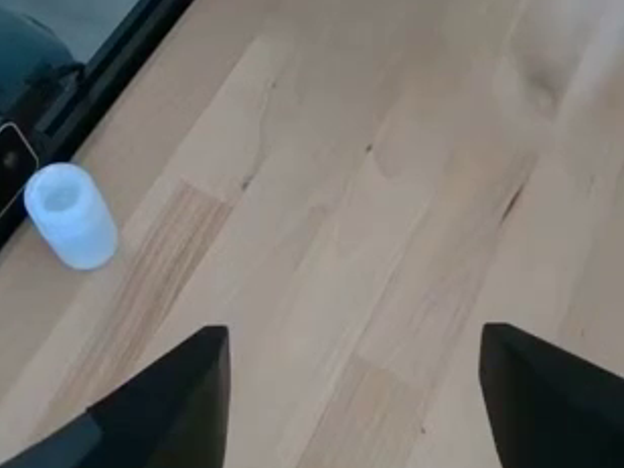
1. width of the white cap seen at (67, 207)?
3.2 centimeters.
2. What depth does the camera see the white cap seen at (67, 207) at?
31.0 centimeters.
